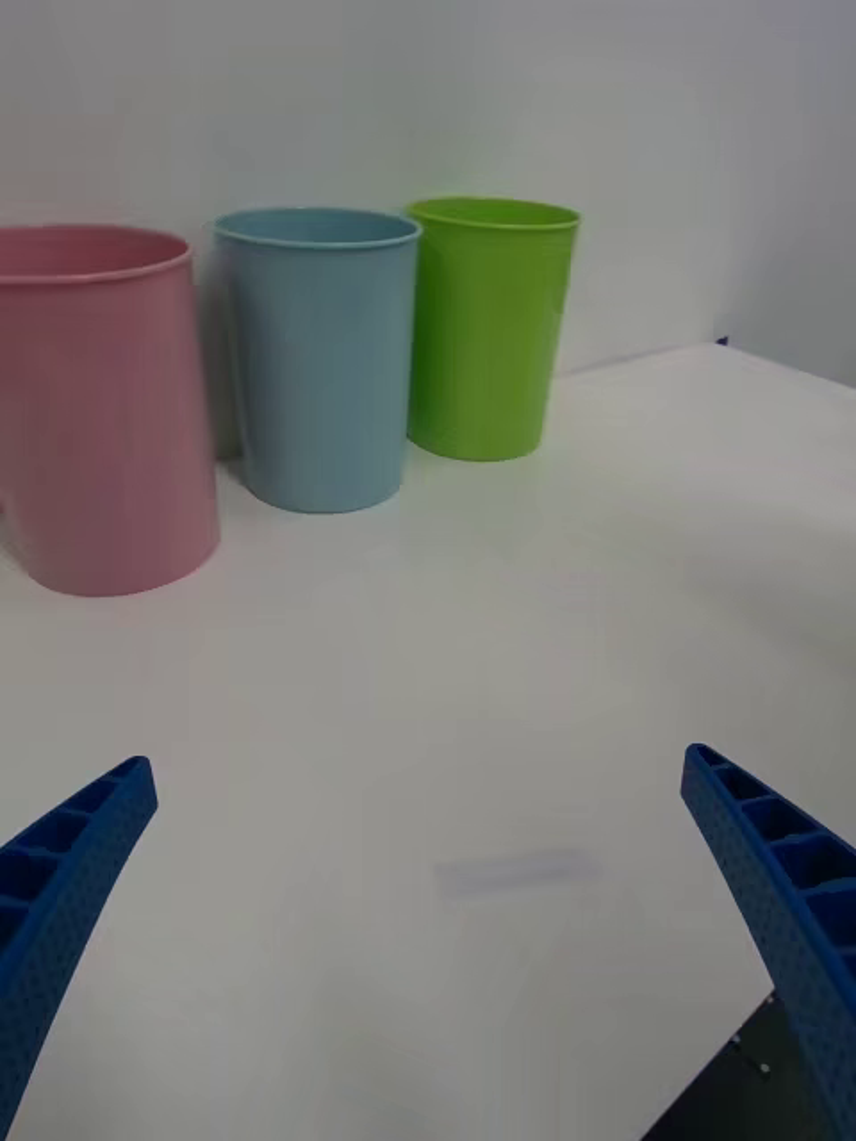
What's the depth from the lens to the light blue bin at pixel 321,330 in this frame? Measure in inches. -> 21
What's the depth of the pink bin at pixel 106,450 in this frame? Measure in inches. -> 18
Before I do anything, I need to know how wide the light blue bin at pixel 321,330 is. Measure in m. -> 0.14
